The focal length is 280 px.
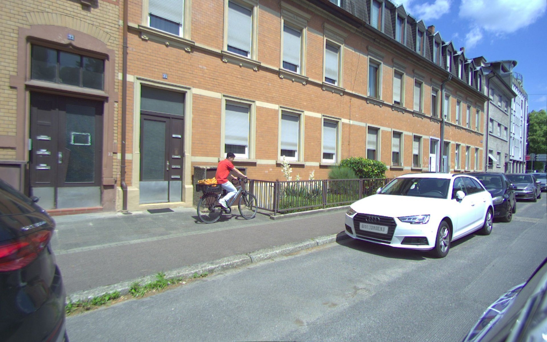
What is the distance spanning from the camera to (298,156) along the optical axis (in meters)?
11.3

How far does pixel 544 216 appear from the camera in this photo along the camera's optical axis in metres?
9.25

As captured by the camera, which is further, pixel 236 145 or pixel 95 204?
pixel 236 145

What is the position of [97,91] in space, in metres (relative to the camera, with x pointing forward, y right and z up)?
(6.91, -4.22, 1.78)

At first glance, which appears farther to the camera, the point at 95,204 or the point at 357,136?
the point at 357,136

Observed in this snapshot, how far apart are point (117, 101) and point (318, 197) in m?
6.86

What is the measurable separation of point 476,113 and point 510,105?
1430 centimetres

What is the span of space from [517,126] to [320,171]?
3826 cm

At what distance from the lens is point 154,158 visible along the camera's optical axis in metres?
7.92

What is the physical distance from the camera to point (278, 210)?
305 inches

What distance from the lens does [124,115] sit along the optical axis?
7.13m

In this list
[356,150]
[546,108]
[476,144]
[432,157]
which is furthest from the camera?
[546,108]

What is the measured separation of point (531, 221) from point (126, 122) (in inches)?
459

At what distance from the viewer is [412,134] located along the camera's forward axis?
658 inches

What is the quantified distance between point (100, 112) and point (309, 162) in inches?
291

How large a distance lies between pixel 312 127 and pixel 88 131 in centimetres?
779

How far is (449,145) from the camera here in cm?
2047

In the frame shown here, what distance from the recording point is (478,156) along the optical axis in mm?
25038

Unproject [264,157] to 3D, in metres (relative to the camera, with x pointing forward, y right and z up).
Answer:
(10.07, -0.18, 0.36)

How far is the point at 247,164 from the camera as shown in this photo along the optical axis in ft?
31.6

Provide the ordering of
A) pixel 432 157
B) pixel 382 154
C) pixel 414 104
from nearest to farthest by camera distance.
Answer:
pixel 382 154 < pixel 414 104 < pixel 432 157

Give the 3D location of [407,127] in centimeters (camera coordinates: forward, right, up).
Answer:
(1630, 794, 222)

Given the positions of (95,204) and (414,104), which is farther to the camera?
(414,104)
